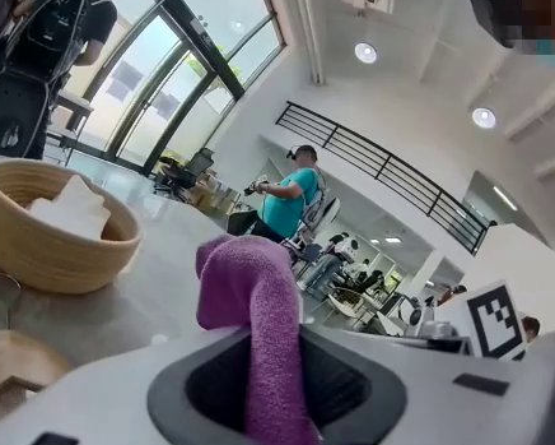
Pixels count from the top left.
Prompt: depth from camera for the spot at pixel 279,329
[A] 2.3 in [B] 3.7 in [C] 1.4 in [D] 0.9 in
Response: [B] 3.7 in

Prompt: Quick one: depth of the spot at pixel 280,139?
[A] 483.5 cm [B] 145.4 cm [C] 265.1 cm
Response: [A] 483.5 cm

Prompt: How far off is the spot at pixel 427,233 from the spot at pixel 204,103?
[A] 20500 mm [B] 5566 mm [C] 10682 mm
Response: [B] 5566 mm

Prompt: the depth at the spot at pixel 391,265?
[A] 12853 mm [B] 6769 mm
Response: [B] 6769 mm

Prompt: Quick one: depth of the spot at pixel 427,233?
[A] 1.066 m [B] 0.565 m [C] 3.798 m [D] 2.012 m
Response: [C] 3.798 m

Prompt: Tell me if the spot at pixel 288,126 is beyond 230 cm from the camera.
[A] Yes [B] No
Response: [A] Yes

